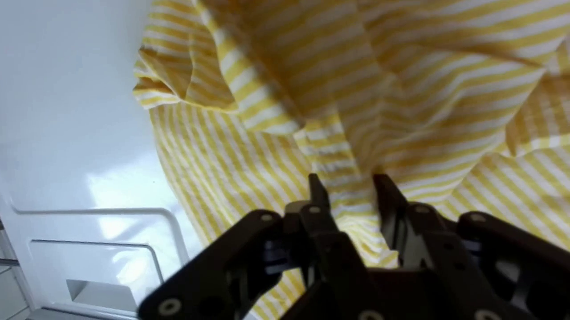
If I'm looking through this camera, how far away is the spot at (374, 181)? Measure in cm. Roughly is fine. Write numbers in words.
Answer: Sixteen centimetres.
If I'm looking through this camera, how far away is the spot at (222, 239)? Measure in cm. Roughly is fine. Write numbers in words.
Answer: Eleven centimetres.
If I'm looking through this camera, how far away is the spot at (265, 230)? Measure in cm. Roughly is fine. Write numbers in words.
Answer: Eleven centimetres.
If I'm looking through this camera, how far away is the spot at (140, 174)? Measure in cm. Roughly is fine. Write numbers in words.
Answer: Thirty centimetres.
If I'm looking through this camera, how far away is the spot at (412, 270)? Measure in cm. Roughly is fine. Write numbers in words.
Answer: Ten centimetres.
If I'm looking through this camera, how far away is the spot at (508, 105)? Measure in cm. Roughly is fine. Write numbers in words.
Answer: Fifteen centimetres.
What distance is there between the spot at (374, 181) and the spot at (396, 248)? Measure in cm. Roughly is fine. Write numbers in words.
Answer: Four centimetres.
